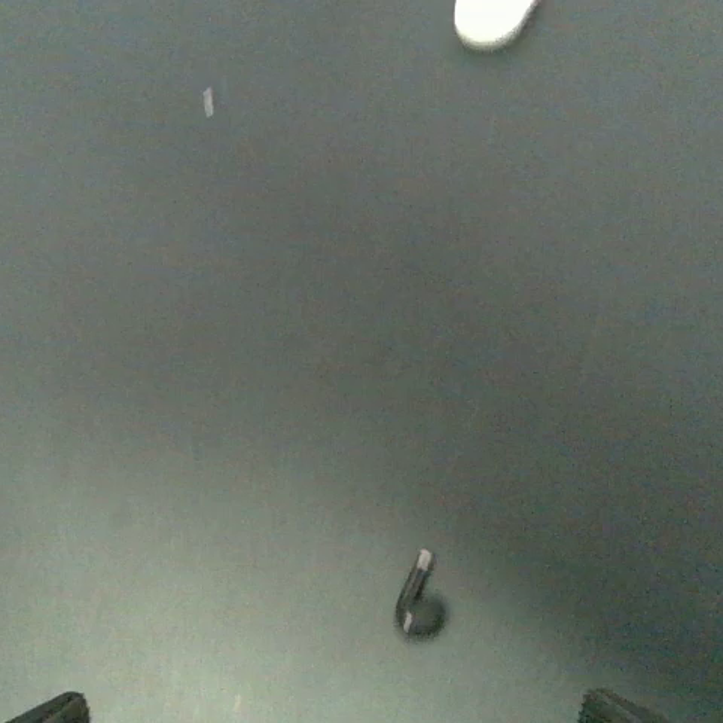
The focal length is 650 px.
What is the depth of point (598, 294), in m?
0.30
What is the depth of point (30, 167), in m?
0.41
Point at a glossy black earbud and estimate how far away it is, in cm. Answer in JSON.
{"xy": [420, 610], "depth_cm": 25.6}
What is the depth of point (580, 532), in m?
0.26
